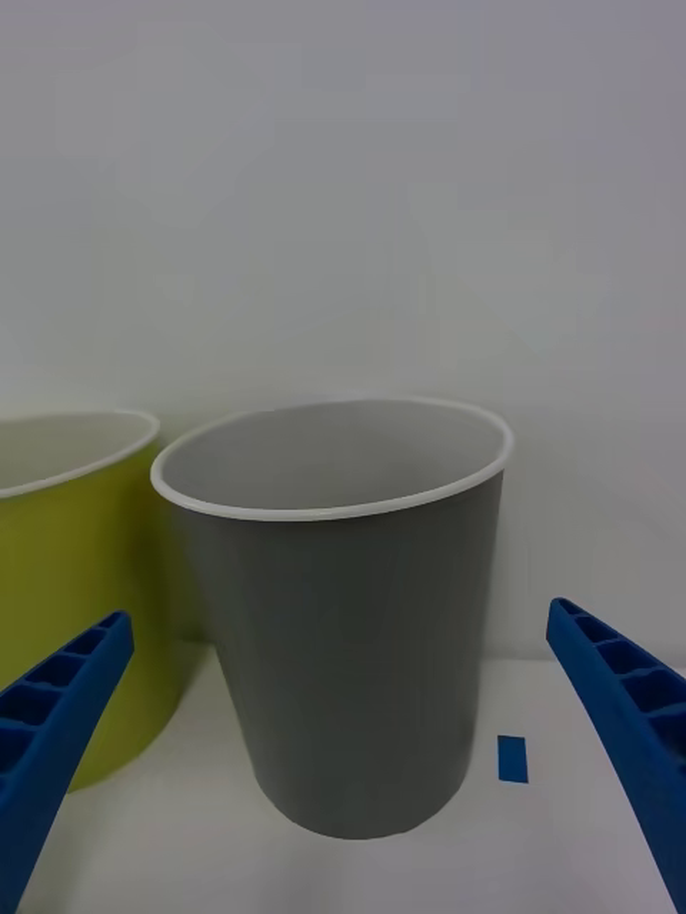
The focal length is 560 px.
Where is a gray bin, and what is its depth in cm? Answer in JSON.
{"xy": [352, 614], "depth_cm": 26.3}
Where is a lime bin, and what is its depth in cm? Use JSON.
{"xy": [86, 570], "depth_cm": 33.8}
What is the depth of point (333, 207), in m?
0.377
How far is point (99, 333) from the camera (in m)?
0.438
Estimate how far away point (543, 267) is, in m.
0.367
